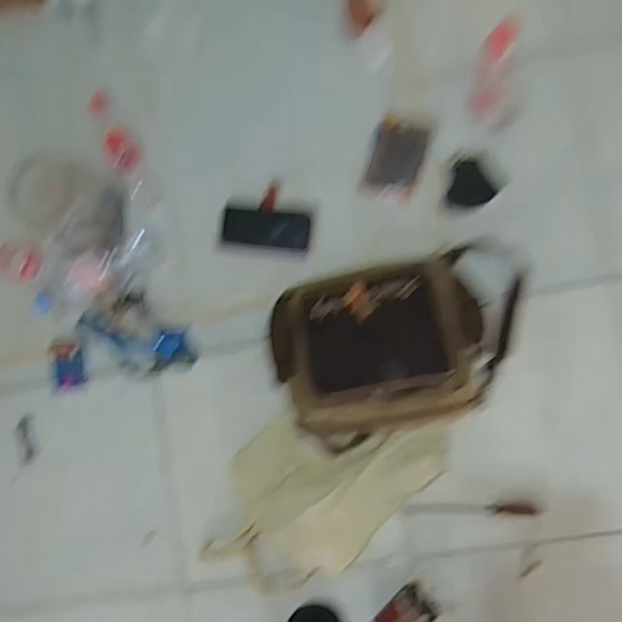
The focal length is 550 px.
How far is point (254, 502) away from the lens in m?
0.896

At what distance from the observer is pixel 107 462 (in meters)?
1.079

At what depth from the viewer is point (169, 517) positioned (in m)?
0.988

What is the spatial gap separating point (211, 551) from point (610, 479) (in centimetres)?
67.3

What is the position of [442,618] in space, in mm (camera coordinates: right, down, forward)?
(216, 503, 850)

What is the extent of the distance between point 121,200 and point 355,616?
0.808m

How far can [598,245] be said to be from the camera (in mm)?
912

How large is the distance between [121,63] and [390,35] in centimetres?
48.2

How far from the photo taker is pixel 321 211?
99.2 cm

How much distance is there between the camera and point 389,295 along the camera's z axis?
2.759ft

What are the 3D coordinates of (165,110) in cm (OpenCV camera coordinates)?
(-25.6, -35.1, 102.2)

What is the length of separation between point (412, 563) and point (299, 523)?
203 mm

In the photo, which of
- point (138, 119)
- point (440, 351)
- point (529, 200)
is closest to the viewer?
point (440, 351)

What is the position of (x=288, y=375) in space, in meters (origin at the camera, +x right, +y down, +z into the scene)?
(-0.035, 0.106, 0.882)

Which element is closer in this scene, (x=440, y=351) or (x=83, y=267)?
(x=440, y=351)

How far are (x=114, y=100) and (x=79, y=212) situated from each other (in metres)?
0.223

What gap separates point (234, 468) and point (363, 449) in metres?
0.226

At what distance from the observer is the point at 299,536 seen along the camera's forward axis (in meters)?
0.859

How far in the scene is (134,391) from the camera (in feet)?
3.366

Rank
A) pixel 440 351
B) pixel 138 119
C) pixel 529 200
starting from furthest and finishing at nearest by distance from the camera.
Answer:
pixel 138 119, pixel 529 200, pixel 440 351

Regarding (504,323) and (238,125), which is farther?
(238,125)

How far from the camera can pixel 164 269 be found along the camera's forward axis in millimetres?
1006
